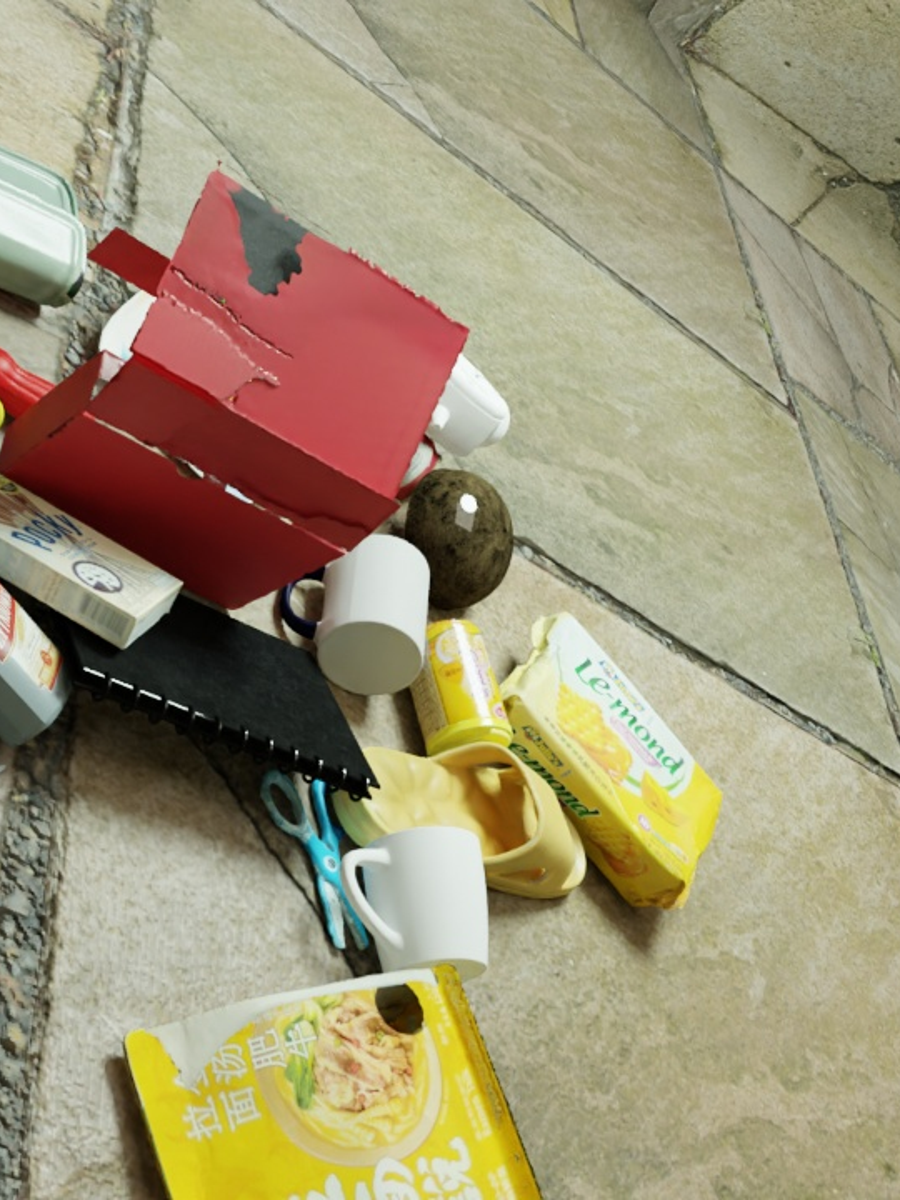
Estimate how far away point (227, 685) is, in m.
0.99
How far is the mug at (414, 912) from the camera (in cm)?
100.9
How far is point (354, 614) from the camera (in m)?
1.12
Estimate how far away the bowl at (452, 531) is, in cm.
129.0
